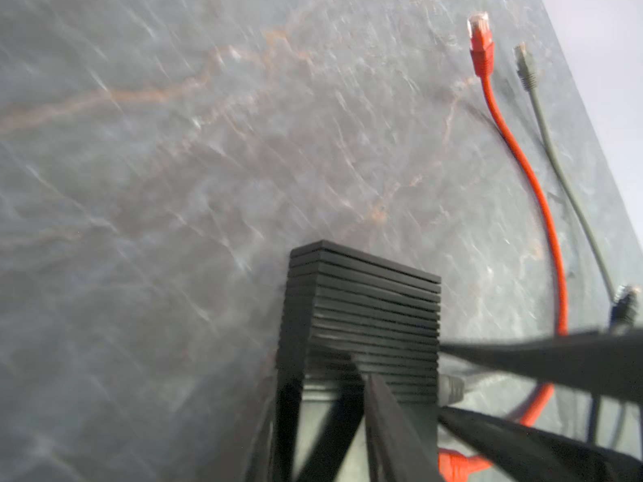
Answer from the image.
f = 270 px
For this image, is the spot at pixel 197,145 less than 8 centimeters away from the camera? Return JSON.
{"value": false}

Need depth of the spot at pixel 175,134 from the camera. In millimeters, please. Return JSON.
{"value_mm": 106}

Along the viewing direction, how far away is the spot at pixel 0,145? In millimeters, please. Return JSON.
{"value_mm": 80}

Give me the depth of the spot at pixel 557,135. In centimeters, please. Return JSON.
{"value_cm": 31.8}

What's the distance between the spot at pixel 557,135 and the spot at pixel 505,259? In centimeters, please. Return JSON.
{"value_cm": 21.1}

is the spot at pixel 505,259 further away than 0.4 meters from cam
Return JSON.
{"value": false}

